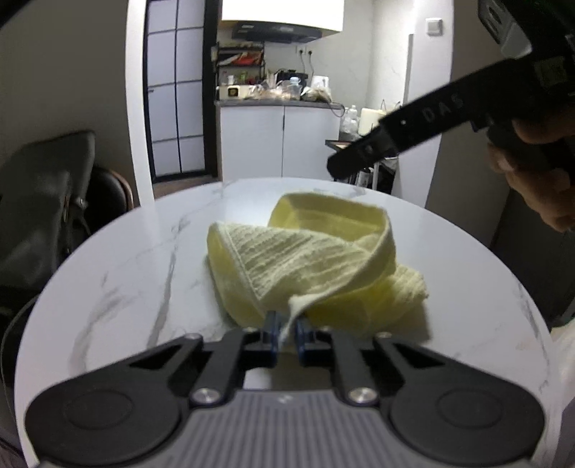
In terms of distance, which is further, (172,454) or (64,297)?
(64,297)

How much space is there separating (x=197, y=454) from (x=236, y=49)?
2.495 m

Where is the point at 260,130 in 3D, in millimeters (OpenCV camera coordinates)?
(-179, -927, 1845)

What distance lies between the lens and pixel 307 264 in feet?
0.563

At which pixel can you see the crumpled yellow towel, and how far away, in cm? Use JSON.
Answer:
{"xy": [315, 266], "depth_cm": 17.2}

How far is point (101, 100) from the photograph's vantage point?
0.506 m

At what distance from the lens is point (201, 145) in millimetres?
2268

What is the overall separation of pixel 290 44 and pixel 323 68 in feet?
1.323

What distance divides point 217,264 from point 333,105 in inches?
81.97

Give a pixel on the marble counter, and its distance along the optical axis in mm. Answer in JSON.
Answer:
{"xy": [119, 274], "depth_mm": 232}

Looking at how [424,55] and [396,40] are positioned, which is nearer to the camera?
[424,55]

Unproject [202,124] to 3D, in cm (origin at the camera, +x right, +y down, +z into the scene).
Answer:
(-75.2, -119.1, 215.2)

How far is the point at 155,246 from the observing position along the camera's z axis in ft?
0.898

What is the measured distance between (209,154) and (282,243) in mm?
2419

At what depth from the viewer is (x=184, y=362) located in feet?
0.245

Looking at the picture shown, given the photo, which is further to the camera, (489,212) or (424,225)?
(489,212)

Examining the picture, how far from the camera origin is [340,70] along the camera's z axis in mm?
2143

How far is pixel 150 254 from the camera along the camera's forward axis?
26.1cm

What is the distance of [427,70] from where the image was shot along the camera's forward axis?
85.0 cm
